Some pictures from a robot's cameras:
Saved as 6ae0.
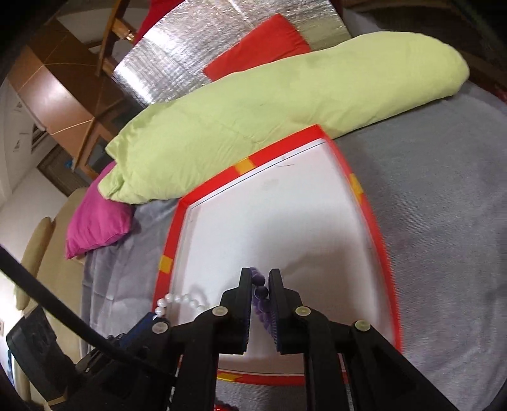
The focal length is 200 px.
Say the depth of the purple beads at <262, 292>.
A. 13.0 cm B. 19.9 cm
A.
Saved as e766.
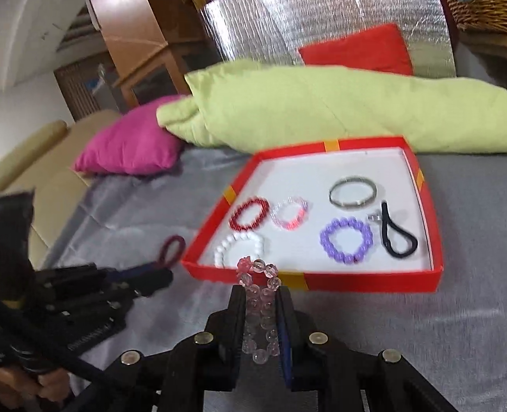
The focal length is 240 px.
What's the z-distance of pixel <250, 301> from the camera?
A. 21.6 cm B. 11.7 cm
B.
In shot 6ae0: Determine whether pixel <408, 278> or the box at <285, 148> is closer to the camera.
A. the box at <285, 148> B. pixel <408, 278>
B.
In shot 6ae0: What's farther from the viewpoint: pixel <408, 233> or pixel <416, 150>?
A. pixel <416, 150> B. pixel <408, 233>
A.
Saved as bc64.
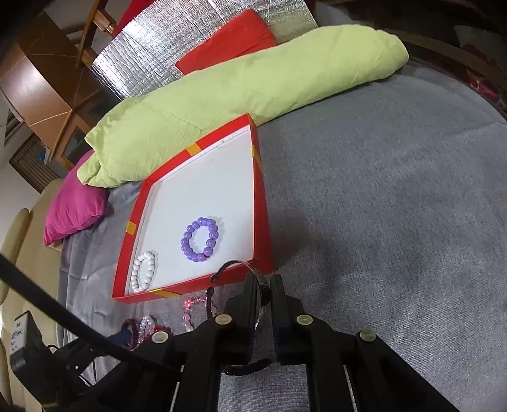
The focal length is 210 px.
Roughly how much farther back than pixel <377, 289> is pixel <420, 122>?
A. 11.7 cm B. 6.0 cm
B.
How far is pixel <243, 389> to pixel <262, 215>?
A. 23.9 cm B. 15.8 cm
B.
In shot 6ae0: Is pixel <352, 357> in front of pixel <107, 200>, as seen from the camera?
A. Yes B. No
A.
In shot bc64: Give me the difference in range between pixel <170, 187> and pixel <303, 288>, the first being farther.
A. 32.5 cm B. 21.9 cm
B.
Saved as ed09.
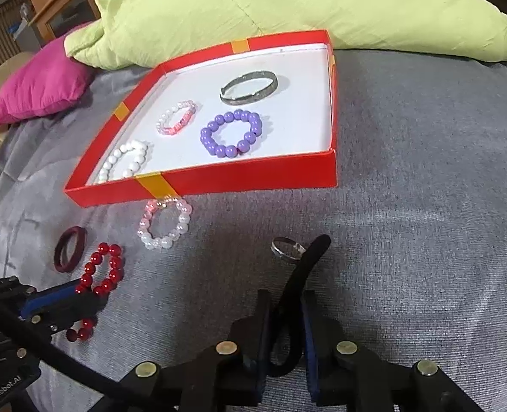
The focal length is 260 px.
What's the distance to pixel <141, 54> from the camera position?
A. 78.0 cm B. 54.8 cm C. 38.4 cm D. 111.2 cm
C.
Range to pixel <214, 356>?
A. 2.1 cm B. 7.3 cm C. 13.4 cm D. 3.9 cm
B.
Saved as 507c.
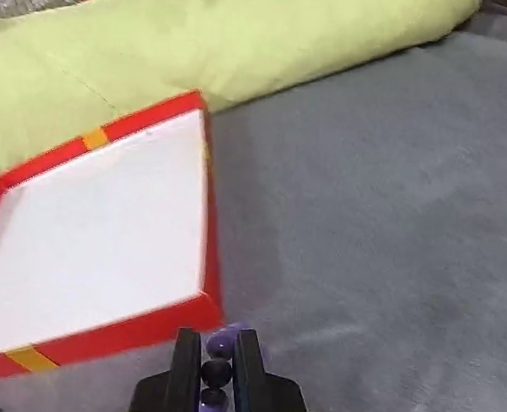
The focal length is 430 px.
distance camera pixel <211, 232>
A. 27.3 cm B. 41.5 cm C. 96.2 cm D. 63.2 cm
A.
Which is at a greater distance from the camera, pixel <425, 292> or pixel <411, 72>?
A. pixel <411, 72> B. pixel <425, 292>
A.
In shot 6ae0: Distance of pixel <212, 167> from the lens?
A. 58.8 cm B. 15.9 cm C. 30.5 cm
C.
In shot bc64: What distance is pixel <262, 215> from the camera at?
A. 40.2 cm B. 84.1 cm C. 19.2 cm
C.
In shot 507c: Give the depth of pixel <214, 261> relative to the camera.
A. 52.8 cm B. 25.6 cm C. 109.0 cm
B.
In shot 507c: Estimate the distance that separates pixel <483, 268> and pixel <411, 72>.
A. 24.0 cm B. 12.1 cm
A.
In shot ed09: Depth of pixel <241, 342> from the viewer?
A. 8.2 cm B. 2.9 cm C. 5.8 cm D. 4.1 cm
A.
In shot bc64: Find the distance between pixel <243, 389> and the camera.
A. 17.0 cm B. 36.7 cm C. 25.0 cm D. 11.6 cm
D.
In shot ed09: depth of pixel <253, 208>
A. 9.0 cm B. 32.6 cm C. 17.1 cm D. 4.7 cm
C.
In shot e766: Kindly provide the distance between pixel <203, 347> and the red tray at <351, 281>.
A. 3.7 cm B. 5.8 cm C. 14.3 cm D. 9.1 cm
C.
